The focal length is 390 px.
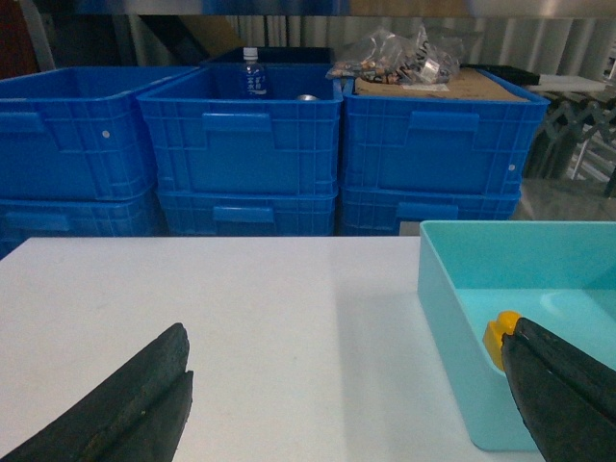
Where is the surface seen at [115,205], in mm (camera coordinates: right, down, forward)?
(-325, -58, 622)

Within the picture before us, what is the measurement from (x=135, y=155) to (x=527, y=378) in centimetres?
64.4

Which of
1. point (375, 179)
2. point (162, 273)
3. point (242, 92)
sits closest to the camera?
point (162, 273)

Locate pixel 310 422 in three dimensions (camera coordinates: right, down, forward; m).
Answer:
(-0.007, 0.164, 0.352)

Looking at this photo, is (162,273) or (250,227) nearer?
(162,273)

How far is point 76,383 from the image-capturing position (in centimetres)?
38.9

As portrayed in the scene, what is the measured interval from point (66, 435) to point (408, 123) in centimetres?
62.9

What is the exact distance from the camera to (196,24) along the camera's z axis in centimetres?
134.1

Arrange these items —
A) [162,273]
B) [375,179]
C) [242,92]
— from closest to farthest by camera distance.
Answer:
[162,273], [375,179], [242,92]

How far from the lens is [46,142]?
1.892ft

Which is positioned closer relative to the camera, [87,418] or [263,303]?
[87,418]

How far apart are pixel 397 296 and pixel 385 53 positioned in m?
0.53

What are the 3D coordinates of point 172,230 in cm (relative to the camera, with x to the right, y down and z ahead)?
(-26.3, -2.0, 70.5)

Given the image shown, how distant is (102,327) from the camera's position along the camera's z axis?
1.505 ft

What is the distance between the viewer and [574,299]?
19.76 inches

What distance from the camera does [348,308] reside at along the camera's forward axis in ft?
1.60

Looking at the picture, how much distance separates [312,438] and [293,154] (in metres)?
0.42

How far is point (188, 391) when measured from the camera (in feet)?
0.32

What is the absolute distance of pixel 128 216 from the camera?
63.2cm

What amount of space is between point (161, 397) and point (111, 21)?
4.421 feet

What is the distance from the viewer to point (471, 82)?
809 millimetres

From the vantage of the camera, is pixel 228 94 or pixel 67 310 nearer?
pixel 67 310

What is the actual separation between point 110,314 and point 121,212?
0.21 meters
